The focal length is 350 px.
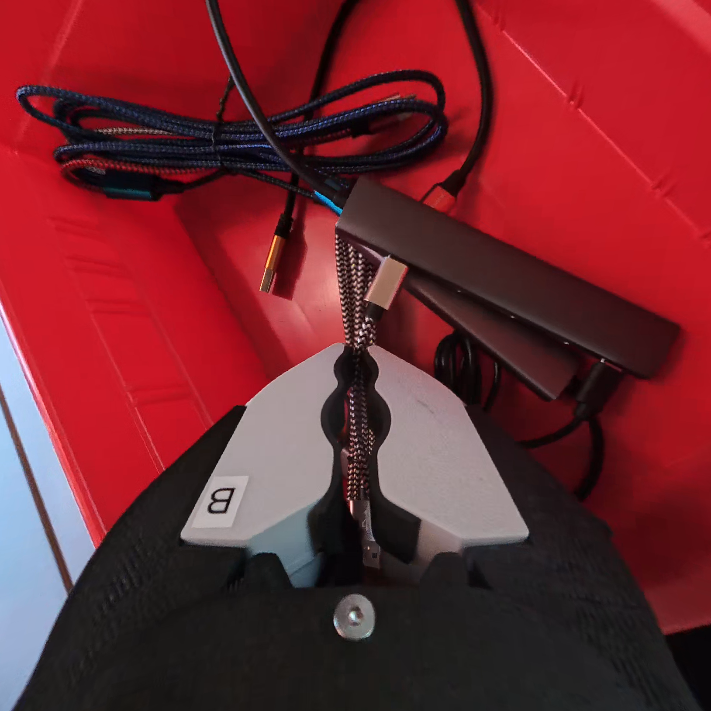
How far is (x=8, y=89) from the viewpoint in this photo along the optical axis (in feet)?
0.51

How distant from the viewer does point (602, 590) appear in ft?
0.18

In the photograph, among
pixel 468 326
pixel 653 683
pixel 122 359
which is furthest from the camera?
pixel 122 359

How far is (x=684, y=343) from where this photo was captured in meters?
0.12

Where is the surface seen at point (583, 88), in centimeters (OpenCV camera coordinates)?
(7.9, -9.2, 12.7)

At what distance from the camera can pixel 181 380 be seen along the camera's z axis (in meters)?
0.17

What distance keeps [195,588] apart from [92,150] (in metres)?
0.19

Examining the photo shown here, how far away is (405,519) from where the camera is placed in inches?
2.65

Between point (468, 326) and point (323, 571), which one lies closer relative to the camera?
point (323, 571)

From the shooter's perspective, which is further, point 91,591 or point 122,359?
point 122,359

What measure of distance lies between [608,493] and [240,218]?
223mm

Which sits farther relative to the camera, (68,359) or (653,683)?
(68,359)

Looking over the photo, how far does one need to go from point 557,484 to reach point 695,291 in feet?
0.32

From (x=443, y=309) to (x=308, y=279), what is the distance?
90 mm

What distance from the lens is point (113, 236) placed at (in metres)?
0.18

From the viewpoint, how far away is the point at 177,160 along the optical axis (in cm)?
16.3

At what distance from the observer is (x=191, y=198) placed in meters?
0.23

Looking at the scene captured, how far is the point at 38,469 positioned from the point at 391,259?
1.271 feet

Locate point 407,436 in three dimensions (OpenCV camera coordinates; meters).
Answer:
(0.013, 0.021, 0.089)

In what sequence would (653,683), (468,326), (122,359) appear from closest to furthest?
(653,683) < (468,326) < (122,359)

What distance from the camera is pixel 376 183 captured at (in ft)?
0.40

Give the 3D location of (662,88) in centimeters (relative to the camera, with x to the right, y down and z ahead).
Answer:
(8.6, -7.4, 10.2)

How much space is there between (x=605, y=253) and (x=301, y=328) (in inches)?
5.48
